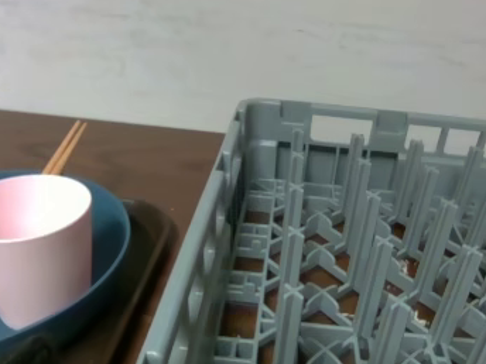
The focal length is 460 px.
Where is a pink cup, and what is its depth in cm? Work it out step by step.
Position in the image: (21, 220)
Edges: (4, 179), (69, 303)
Size in the image = sqrt((69 - 4)^2 + (303 - 179)^2) = 140 px
True size ≈ 9.2 cm
Distance = focal length * true size / size in the image = 460 * 9.2 / 140 = 30.2 cm
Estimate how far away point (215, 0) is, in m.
0.540
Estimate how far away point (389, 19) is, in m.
0.535
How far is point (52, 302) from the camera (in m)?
0.282
